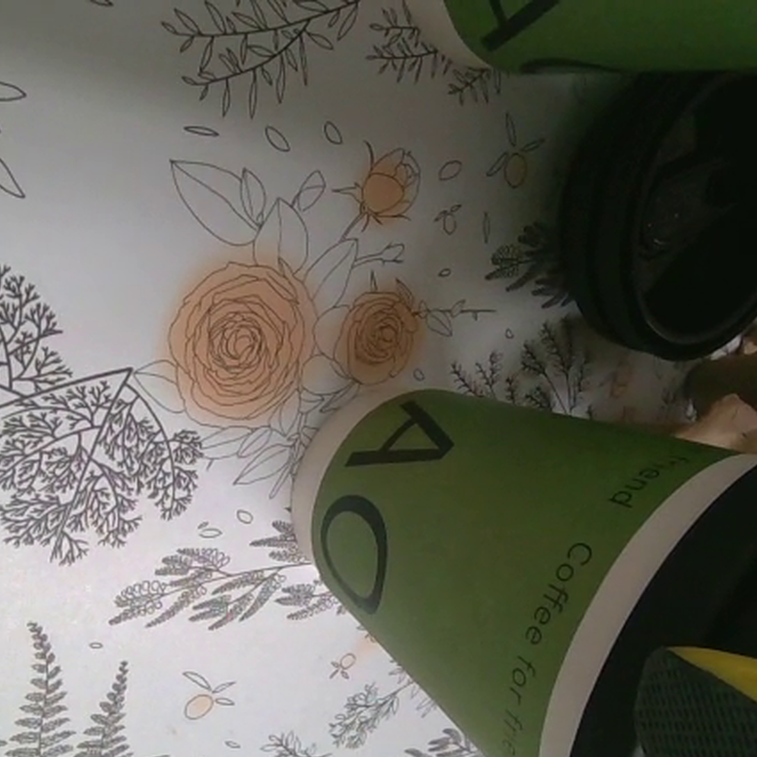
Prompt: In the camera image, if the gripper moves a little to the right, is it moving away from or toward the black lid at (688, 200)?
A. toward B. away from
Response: A

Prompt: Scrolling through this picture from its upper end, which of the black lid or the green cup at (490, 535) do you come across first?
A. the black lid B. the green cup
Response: A

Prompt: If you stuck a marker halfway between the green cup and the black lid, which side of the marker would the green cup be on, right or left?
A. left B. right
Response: A

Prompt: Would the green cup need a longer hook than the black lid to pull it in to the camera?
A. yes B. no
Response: B

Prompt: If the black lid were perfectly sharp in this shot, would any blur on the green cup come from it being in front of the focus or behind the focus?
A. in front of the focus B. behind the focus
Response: A

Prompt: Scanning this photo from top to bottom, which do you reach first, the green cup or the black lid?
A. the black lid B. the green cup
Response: A

